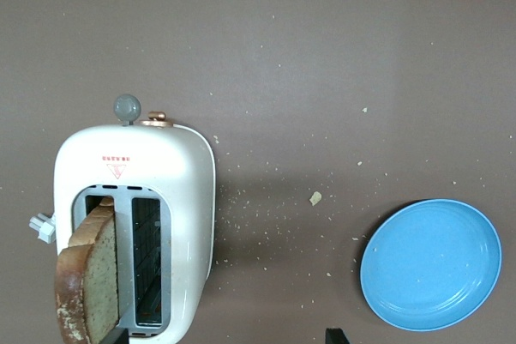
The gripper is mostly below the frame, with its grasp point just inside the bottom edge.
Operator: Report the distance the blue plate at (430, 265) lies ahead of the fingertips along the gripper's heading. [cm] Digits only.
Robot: 31.2
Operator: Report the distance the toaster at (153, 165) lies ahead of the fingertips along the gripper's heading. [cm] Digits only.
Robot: 12.8
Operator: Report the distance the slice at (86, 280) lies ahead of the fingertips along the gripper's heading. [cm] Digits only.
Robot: 7.7
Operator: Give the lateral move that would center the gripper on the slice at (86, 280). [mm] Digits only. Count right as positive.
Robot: -109
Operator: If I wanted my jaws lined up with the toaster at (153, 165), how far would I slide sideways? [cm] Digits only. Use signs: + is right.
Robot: -7.3
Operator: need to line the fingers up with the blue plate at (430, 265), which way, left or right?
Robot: right
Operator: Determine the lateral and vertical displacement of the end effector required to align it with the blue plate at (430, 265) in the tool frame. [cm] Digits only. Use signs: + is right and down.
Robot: [27.2, 4.6]
